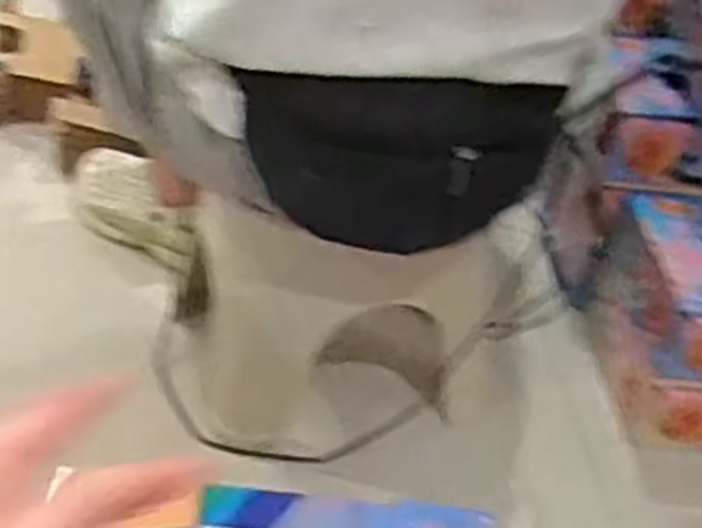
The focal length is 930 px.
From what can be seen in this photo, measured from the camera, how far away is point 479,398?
1107 millimetres

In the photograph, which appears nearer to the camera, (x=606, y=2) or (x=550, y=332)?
(x=606, y=2)

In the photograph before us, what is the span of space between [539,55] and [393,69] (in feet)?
0.409

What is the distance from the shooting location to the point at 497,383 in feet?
3.755

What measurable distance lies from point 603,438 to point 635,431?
39mm

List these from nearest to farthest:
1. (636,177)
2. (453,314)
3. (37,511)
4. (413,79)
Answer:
(37,511) < (413,79) < (453,314) < (636,177)

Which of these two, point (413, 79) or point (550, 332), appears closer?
point (413, 79)

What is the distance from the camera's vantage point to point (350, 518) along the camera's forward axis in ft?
2.664

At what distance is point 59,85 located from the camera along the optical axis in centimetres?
152.7

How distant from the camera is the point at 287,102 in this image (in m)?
0.765

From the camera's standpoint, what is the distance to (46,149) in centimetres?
141.7

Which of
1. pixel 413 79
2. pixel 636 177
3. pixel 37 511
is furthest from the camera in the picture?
pixel 636 177

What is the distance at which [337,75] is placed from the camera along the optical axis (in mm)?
748

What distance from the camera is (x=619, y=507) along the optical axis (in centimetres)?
101.9

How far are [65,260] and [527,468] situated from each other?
665 millimetres

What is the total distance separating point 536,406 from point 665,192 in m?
0.317

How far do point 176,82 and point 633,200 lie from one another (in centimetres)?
61.0

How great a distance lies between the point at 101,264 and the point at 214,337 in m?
0.323

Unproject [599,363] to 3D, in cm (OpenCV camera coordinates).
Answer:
(32.2, 13.2, 122.8)

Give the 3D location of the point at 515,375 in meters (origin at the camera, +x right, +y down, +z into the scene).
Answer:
(0.208, 0.144, 1.197)

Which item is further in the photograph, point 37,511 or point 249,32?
point 249,32

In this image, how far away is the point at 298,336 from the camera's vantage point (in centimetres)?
94.9

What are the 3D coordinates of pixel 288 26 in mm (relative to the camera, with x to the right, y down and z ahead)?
(-50, -184, 740)
